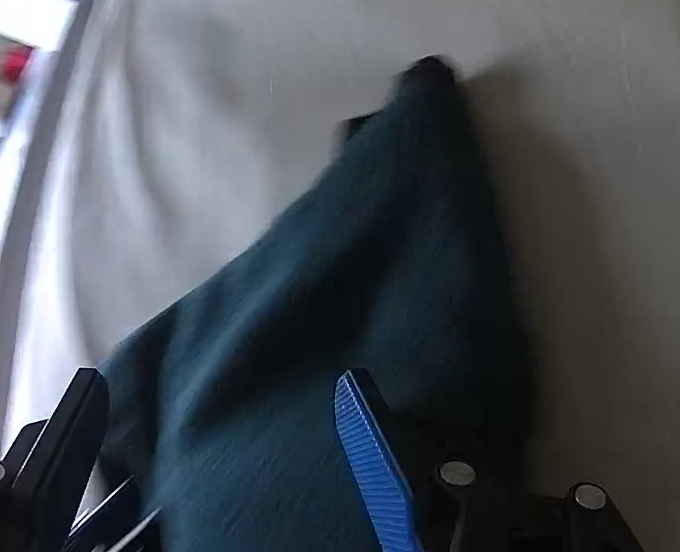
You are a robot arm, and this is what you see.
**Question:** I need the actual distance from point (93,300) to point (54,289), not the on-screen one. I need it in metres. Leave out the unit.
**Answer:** 0.109

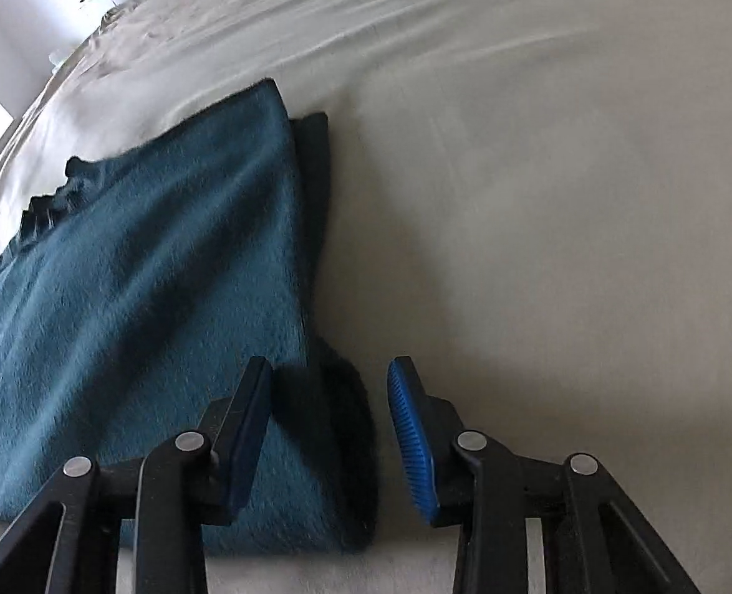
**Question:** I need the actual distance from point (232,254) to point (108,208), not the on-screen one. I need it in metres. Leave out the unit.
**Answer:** 0.140

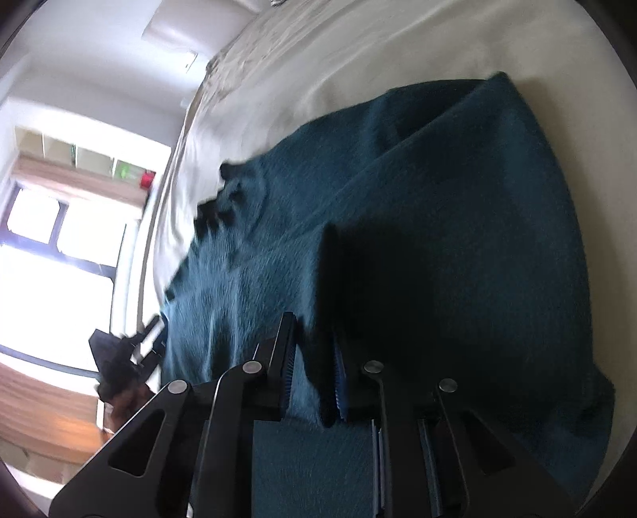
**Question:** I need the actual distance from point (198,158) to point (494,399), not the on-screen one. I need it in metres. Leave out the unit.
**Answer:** 0.499

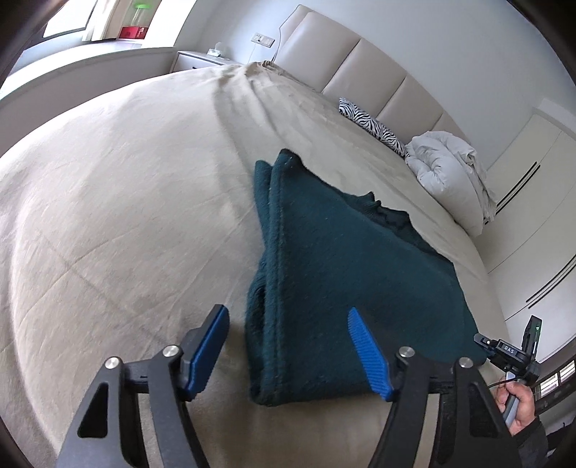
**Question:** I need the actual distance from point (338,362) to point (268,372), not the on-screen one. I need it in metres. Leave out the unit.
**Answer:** 0.053

